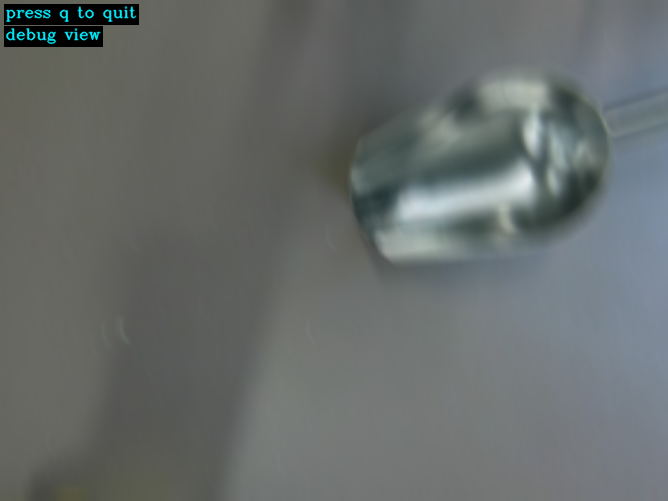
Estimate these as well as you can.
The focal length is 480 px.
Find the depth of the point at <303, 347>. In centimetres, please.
31.2 centimeters
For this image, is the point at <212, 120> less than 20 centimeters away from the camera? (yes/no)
No
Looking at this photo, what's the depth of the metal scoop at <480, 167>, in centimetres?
29.1 centimeters
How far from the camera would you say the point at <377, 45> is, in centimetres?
31.5 centimeters
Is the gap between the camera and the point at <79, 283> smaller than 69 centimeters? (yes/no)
Yes
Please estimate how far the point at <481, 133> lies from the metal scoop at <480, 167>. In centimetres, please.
2.0 centimeters
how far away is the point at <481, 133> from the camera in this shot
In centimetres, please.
28.9 centimeters
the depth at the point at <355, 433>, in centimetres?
31.4 centimeters
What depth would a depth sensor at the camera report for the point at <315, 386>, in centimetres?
31.3 centimeters
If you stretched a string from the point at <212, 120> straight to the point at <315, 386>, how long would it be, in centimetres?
18.4 centimeters
